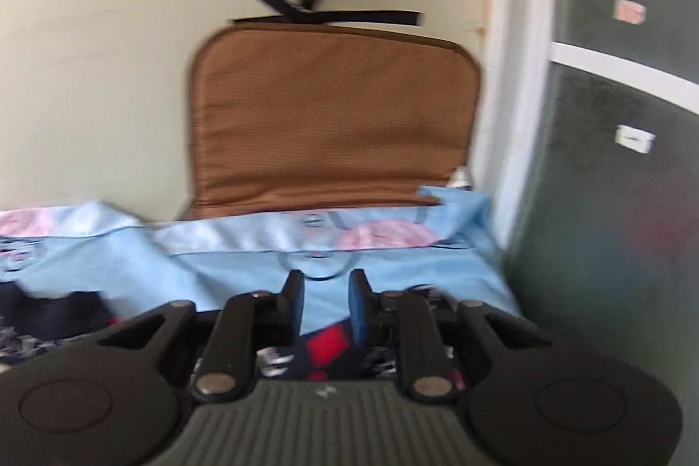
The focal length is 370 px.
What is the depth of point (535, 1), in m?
0.329
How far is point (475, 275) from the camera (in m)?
0.363
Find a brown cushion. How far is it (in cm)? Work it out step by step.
Position in the image: (303, 116)
Edge pixels: (334, 27), (334, 207)
Apparent size = 207 - 27 = 180 px
True size ≈ 22.4 cm
Distance from the camera = focal length · true size / apparent size = 370 · 22.4 / 180 = 46.0 cm
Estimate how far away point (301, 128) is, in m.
0.432
